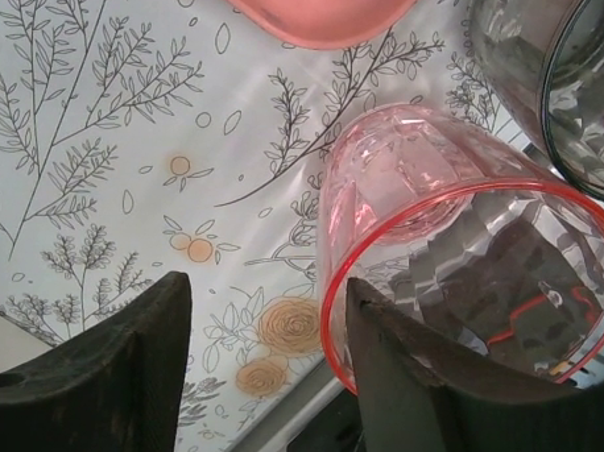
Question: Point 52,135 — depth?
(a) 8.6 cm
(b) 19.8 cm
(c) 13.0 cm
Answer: (b) 19.8 cm

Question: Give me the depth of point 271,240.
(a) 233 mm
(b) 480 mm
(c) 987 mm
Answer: (a) 233 mm

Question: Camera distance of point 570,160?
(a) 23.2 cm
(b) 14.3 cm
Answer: (b) 14.3 cm

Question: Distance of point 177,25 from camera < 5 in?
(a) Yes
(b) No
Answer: (b) No

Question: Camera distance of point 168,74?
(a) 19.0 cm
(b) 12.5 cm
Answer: (a) 19.0 cm

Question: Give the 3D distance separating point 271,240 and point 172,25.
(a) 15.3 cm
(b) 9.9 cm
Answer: (b) 9.9 cm

